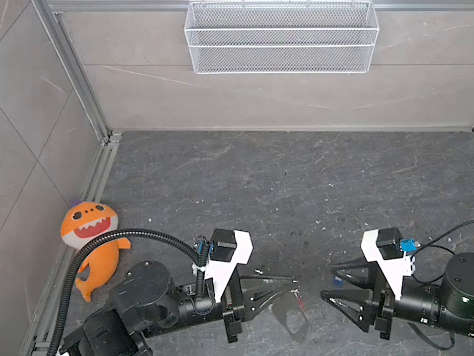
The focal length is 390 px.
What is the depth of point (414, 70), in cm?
109.5
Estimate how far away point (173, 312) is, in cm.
50.7
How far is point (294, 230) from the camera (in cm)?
100.7
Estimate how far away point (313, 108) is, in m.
1.205
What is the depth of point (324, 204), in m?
1.062
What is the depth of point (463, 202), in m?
1.067
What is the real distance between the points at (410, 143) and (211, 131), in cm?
61.3
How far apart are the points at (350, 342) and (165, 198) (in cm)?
58.9
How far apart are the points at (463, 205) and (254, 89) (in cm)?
66.1
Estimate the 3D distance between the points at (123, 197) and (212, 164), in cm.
26.0
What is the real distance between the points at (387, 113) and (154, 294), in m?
0.965
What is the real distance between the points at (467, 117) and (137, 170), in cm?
101.5
